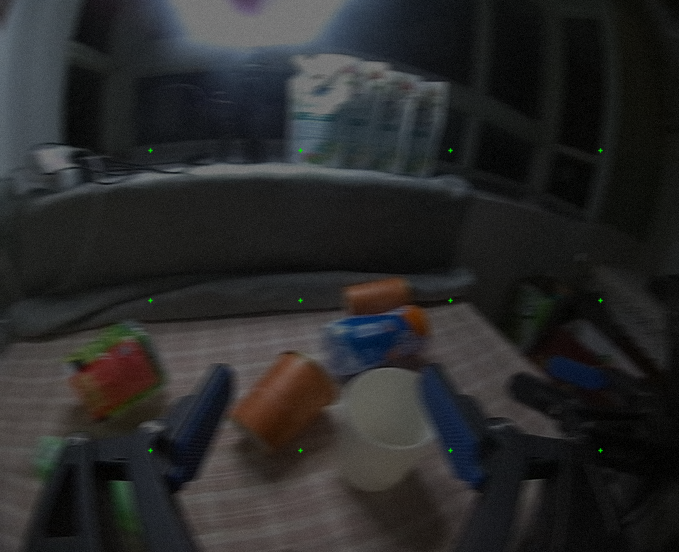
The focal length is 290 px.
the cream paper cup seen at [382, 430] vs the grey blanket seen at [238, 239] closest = cream paper cup
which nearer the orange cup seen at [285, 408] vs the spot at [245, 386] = orange cup seen at [285, 408]
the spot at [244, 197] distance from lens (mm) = 376
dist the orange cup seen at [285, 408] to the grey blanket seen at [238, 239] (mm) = 262
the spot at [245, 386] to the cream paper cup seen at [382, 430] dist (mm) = 159
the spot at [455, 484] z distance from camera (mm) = 210
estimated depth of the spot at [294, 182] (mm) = 390
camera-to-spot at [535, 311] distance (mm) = 635
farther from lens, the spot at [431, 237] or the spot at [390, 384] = spot at [431, 237]
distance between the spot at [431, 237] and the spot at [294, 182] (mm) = 271
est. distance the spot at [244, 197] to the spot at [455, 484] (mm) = 427
